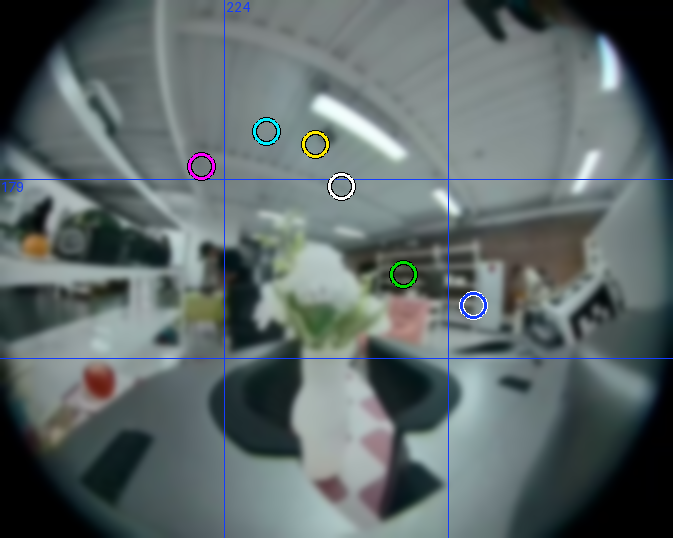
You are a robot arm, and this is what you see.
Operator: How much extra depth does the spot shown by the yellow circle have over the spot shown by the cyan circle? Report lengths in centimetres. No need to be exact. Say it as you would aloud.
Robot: Twenty-eight centimetres.
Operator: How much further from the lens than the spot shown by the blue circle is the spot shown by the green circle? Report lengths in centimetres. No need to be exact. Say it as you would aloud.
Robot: One hundred ninety-seven centimetres.
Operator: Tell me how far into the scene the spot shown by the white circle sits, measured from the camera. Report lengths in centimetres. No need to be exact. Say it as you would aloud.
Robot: Three hundred eight centimetres.
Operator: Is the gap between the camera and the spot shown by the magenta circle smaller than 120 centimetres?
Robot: Nope.
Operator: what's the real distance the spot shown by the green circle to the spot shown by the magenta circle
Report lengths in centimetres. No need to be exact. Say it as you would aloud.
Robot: Five hundred eighty centimetres.
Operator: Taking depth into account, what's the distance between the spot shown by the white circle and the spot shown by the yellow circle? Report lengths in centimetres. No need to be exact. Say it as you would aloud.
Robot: One hundred twenty centimetres.
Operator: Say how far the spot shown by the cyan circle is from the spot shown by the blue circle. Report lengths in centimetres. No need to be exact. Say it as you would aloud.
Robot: Five hundred five centimetres.
